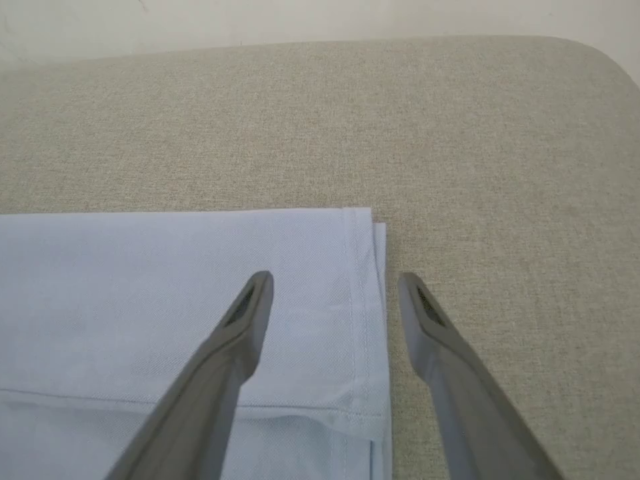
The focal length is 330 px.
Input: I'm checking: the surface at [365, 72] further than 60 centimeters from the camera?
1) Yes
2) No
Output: 2
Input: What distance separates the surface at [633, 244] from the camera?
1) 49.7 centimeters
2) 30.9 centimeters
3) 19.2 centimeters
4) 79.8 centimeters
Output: 3
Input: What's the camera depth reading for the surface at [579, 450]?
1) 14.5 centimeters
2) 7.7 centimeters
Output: 1
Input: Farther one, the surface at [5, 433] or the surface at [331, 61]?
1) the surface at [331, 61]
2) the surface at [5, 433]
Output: 1
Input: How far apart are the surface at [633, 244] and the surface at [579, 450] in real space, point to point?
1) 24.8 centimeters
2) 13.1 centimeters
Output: 2
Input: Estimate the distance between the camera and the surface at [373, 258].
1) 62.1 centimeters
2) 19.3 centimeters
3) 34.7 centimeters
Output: 2
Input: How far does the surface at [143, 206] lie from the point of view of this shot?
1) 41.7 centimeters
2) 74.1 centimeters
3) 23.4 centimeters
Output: 3
